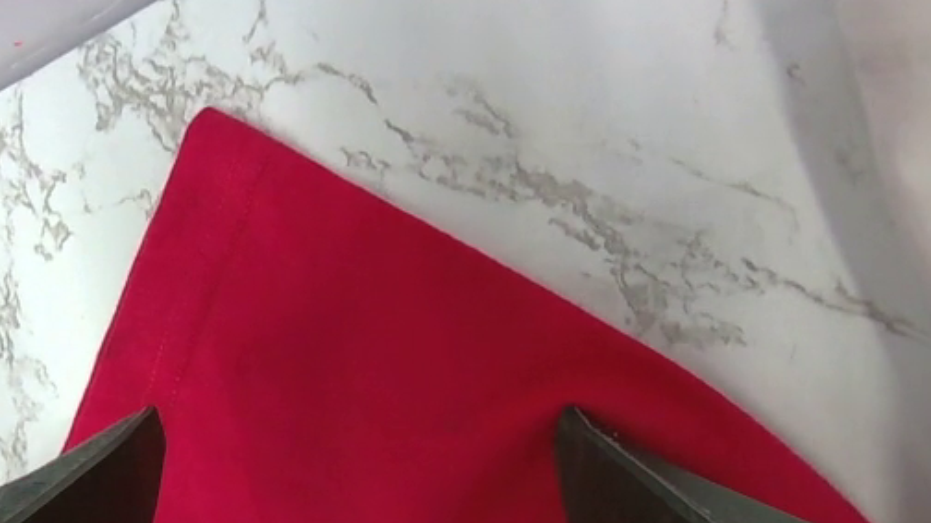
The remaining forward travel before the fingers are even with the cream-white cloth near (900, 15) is 0.040 m.
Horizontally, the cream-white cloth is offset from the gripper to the right.
